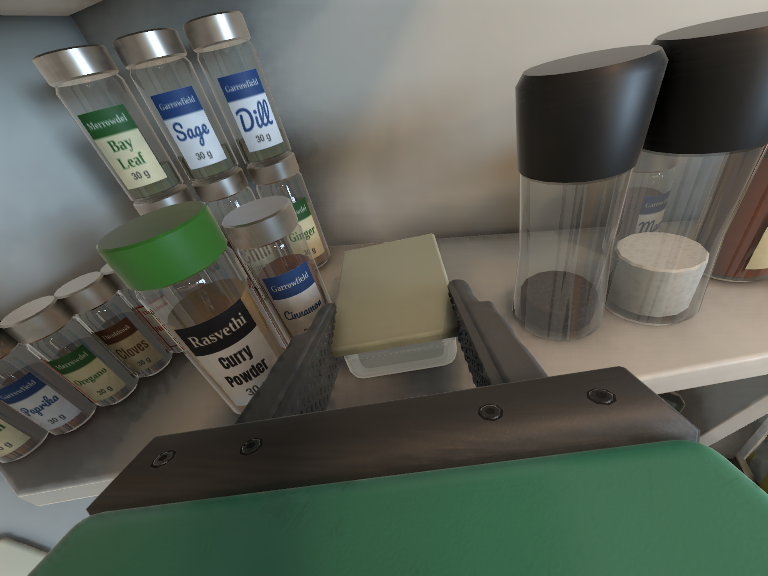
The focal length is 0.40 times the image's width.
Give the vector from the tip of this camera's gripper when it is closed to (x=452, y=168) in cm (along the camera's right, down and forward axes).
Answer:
(4.8, -10.8, 7.4)

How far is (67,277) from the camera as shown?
25.1cm

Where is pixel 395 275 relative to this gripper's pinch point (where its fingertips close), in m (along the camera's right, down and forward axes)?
(0.000, -0.021, 0.005)

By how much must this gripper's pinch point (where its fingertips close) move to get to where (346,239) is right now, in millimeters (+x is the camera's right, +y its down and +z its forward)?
(-44, -62, 142)

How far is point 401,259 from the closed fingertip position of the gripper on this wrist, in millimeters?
36

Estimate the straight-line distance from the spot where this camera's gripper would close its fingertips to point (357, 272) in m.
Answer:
0.036

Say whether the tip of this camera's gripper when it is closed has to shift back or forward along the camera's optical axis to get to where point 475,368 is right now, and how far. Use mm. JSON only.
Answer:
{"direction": "back", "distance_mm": 68}

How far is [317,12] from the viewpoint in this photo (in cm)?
21.7

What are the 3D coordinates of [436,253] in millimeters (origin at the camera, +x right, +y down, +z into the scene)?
(32, -21, 199)

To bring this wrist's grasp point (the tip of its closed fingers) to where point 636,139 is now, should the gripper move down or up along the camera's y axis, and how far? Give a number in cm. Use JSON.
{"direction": "up", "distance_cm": 6.7}

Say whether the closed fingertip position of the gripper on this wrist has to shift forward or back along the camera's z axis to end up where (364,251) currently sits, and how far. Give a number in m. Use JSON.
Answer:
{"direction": "forward", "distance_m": 0.035}

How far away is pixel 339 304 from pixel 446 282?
0.059 metres

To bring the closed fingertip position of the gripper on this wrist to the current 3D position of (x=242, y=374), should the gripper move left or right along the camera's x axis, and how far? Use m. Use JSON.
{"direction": "left", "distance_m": 0.077}

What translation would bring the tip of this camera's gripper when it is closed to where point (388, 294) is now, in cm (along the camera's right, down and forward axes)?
(-0.4, -1.0, -0.8)

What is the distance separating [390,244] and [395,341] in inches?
3.50

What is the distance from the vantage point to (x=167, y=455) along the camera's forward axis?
7.2 centimetres

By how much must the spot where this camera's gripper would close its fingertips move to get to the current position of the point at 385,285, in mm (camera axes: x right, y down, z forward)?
(-6, -15, -1)

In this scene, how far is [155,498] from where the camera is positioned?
6.2 centimetres

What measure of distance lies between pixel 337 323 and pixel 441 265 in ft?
0.223

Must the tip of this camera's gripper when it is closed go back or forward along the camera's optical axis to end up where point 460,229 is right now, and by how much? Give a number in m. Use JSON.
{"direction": "forward", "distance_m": 0.106}
